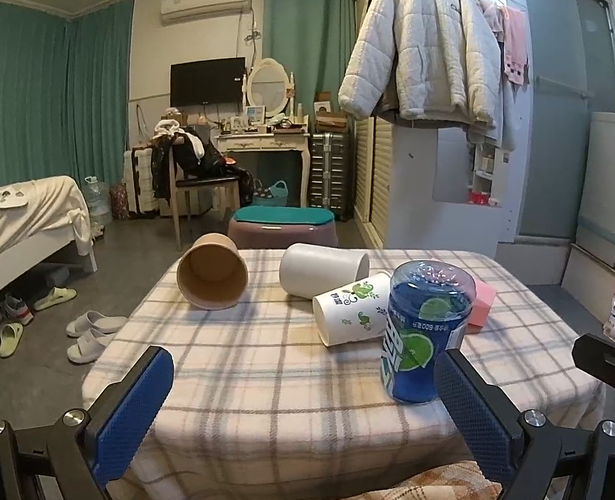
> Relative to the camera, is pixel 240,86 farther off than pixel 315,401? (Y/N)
Y
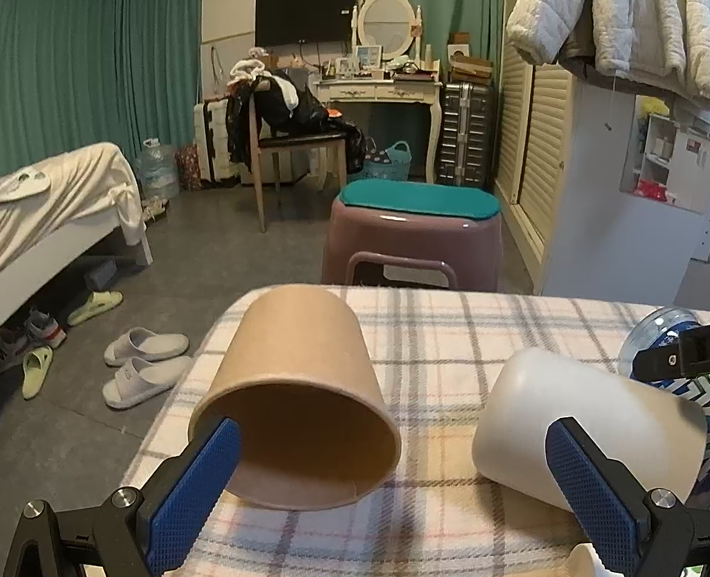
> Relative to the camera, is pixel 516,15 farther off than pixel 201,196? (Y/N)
N
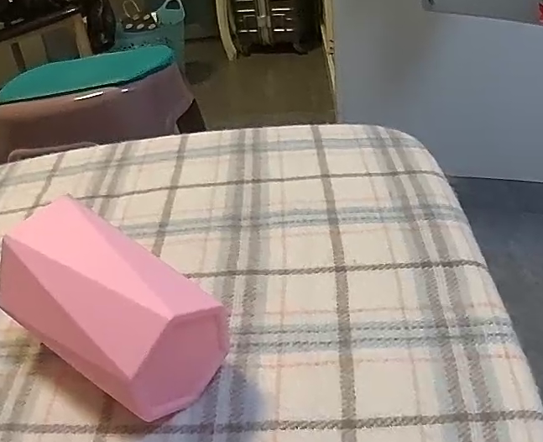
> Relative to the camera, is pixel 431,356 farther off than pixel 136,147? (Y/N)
N
